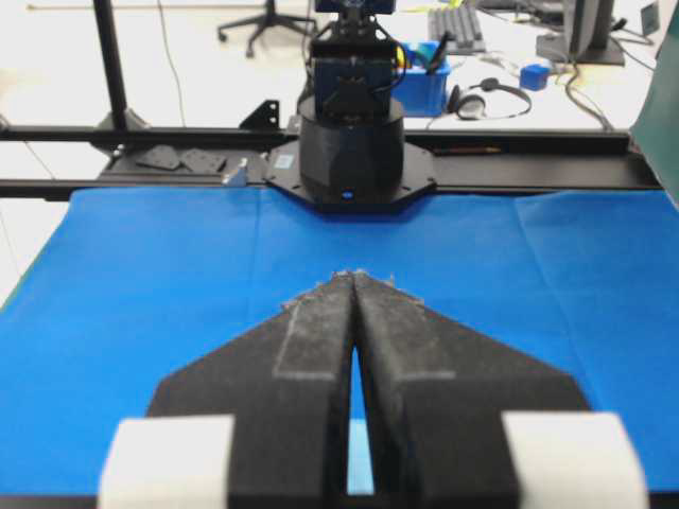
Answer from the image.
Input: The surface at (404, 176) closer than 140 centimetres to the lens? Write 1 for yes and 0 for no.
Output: 1
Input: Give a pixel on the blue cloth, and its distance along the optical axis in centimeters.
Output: (160, 276), 64.3 centimetres
